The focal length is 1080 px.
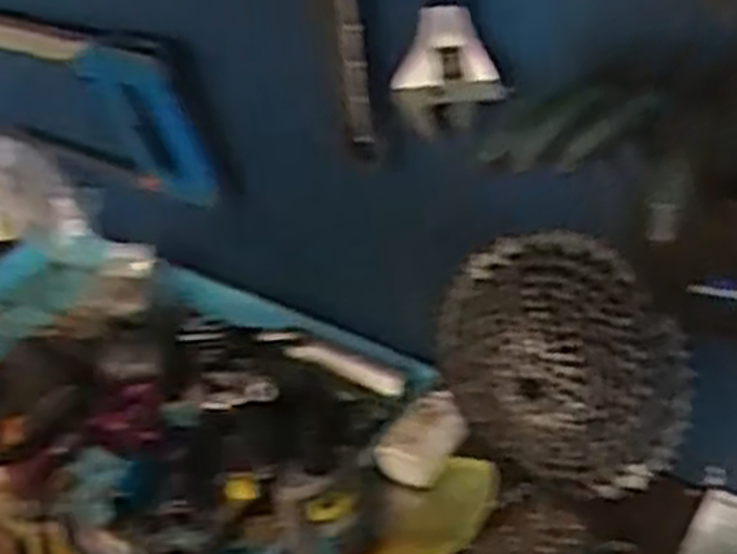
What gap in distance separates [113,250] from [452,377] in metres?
0.386

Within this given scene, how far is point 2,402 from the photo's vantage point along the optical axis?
939 mm

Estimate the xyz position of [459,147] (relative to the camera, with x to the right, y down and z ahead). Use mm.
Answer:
(63, -88, 745)

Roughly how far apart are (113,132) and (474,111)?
14.55 inches

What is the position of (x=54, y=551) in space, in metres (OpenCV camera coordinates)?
(-0.097, 0.086, 0.340)

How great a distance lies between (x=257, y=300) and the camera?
0.987 m

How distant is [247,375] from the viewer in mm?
867

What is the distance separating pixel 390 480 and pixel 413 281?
161 millimetres

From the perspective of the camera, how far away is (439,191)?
30.80 inches

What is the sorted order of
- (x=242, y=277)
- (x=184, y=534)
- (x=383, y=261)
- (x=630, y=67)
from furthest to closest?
(x=242, y=277), (x=383, y=261), (x=184, y=534), (x=630, y=67)

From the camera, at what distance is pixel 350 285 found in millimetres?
919

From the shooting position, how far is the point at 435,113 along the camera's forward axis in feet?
2.389

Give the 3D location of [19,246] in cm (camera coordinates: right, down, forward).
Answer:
(-33.5, -2.8, 109.3)

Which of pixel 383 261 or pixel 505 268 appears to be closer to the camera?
pixel 505 268

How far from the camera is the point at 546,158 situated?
554 millimetres

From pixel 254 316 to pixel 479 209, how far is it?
274 millimetres

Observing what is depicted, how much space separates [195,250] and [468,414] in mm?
315

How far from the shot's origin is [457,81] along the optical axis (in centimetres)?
69.2

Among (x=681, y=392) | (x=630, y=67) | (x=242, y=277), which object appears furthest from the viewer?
(x=242, y=277)

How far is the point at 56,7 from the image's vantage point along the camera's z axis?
3.164ft

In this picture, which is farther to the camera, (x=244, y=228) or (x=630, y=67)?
(x=244, y=228)

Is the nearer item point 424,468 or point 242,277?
point 424,468

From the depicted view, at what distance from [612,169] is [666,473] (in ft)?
0.744
